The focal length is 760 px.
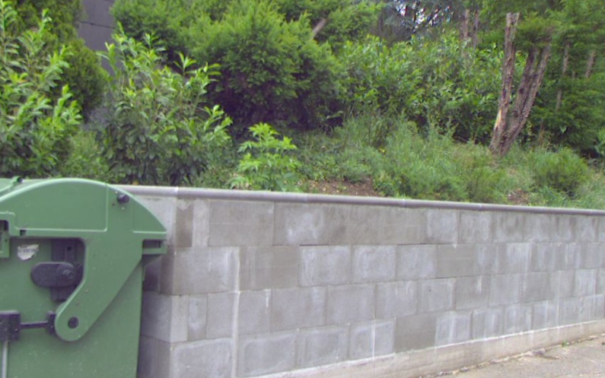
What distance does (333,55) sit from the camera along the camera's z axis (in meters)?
8.54

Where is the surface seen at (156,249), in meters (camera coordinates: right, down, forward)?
(-0.75, 0.30, 3.82)

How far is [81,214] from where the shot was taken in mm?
3480

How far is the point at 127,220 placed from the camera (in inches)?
143

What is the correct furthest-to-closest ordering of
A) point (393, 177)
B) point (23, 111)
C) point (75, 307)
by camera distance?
point (393, 177) → point (23, 111) → point (75, 307)

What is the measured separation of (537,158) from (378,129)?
9.88 feet

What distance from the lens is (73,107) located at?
518cm

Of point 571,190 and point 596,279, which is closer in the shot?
point 596,279

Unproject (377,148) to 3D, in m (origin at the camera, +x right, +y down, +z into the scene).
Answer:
(0.82, -0.42, 8.42)

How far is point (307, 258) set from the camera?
4708mm

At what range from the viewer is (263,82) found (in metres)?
7.04

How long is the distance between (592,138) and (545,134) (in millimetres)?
802

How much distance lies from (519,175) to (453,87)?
8.66 ft

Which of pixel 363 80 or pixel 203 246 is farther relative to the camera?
pixel 363 80

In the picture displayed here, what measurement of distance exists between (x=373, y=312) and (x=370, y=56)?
5.83m

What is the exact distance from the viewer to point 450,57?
12.8 m

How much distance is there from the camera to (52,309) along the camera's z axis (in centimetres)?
343

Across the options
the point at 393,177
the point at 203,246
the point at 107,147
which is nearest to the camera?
the point at 203,246

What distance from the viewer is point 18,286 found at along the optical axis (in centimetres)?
335

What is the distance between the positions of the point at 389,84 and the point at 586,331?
4.87m

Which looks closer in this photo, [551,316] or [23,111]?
[23,111]

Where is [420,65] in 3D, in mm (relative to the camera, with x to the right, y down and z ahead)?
(1756, -1786, 11720)

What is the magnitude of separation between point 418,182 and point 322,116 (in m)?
1.95
